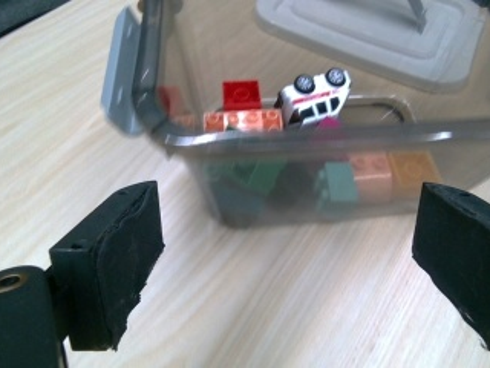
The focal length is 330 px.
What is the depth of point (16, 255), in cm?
23.8
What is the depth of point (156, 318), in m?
0.220
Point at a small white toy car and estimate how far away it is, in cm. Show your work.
Location: (311, 100)
Endpoints: (274, 106), (348, 91)
Size in the image = √((348 - 274)² + (106 - 91)²) = 76 px
Actual size ≈ 6.1 cm
Distance = focal length · actual size / size in the image = 330 · 6.1 / 76 = 26.5 cm
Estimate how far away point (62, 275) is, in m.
0.065
